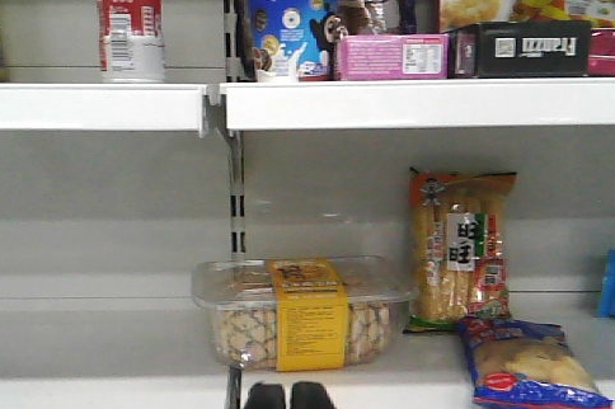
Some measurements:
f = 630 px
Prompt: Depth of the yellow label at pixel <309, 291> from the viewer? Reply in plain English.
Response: Its depth is about 63.9 cm.

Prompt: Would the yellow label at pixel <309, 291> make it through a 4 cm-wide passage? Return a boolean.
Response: false

